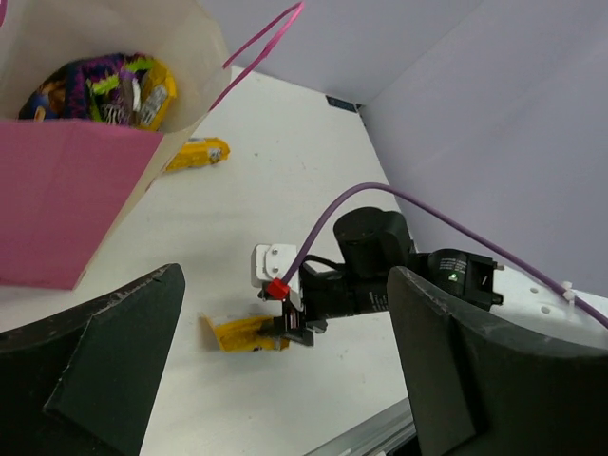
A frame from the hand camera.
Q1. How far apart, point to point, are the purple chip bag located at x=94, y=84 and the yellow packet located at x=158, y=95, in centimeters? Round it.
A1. roughly 6 centimeters

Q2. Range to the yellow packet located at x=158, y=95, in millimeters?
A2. The yellow packet located at x=158, y=95 sits about 368 millimeters away.

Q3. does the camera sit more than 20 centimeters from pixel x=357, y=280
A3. Yes

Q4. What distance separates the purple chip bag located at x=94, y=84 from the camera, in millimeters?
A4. The purple chip bag located at x=94, y=84 sits about 345 millimeters away.

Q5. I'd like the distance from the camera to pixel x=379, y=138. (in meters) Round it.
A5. Roughly 1.01 meters from the viewpoint.

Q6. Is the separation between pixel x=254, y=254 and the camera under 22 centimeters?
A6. No

